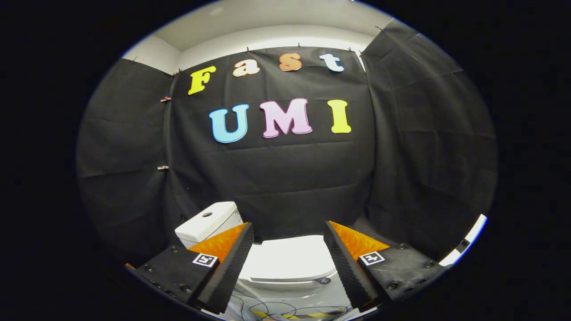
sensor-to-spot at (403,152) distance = 751 millimeters
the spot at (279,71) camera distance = 1022 millimeters
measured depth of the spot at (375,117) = 937 millimeters
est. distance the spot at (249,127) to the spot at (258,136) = 112 millimeters
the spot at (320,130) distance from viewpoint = 985 millimeters
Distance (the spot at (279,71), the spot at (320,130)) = 740 millimeters
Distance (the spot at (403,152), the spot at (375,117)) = 386 millimeters
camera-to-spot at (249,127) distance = 992 millimeters
